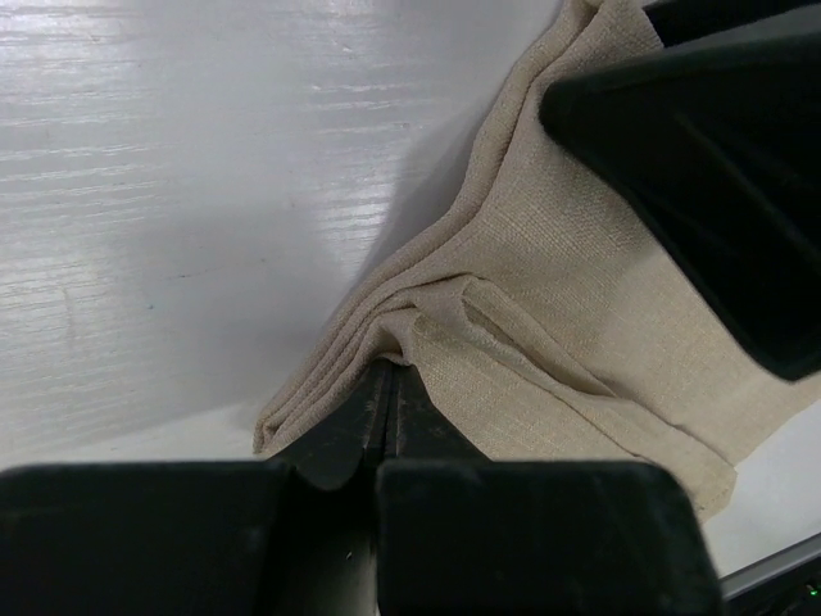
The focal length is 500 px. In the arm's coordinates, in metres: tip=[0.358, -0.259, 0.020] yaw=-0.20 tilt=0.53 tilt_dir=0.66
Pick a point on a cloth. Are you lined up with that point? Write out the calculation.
Cloth: pixel (557, 336)
Going straight down, the gripper lands at: (388, 359)
Gap right in the image ~ 0.061 m
Gap up in the image ~ -0.005 m (measured parallel to the ground, though from here the point appears above the landing spot)
Image right, in the arm's axes = (cos(yaw), sin(yaw)) = (cos(-0.20), sin(-0.20)) = (0.980, -0.199)
Image up, in the arm's axes = (-sin(yaw), cos(yaw)) = (0.199, 0.980)
Move = gap right * image right + gap up * image up = 0.061 * (0.980, -0.199) + (-0.005) * (0.199, 0.980) = (0.059, -0.017) m
Goal = tip + move = (0.358, -0.259) + (0.059, -0.017) = (0.417, -0.276) m
Length of the move = sqrt(0.059**2 + (-0.017)**2) = 0.061 m
Lined up (within 0.02 m)? 0.061 >= 0.02, so no
